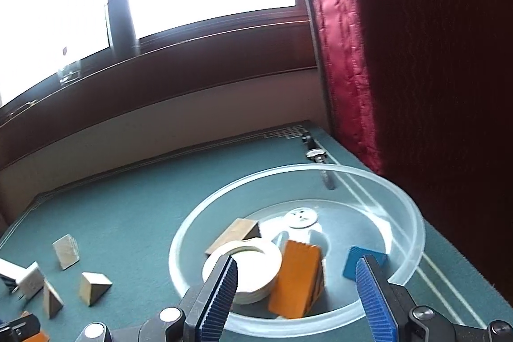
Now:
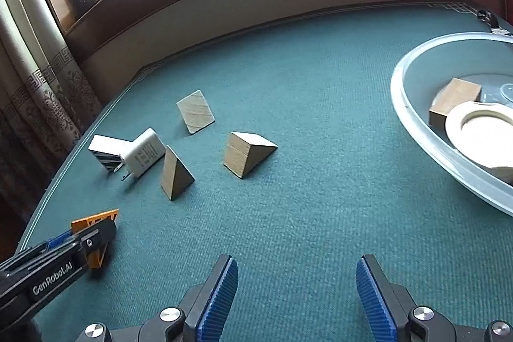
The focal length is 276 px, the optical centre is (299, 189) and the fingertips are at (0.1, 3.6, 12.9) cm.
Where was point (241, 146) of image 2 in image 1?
[87, 284]
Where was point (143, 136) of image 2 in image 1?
[31, 267]
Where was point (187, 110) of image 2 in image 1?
[60, 250]
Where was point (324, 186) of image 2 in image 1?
[134, 313]
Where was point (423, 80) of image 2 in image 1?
[215, 223]
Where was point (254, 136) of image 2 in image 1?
[99, 276]
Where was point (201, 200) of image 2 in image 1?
[66, 320]
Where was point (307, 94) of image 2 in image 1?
[138, 241]
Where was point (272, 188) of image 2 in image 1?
[105, 314]
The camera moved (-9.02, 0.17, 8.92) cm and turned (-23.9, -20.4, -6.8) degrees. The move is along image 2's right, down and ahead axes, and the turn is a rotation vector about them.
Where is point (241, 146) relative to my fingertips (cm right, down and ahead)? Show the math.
Match in image 1: (87, 284)
Lens distortion: too large to triangulate
Depth by eye ≈ 20.5 cm
Right of the camera = (x − centre x) × depth ÷ focal length = (241 − 299) × 20.5 ÷ 276 = -4.3 cm
Down from the camera = (y − centre y) × depth ÷ focal length = (146 − 189) × 20.5 ÷ 276 = -3.2 cm
Offset = (right, down, depth) − fingertips = (-4.3, -3.2, 20.5) − (0.1, 3.6, 12.9) = (-4.4, -6.8, 7.6) cm
Between the fingers? no
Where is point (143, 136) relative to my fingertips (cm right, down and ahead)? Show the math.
Match in image 1: (31, 267)
Lens distortion: too large to triangulate
Depth by eye ≈ 24.1 cm
Right of the camera ≈ -15.6 cm
Down from the camera ≈ -5.3 cm
Offset = (right, down, depth) − fingertips = (-15.6, -5.3, 24.1) − (0.1, 3.6, 12.9) = (-15.7, -8.9, 11.2) cm
Between the fingers? no
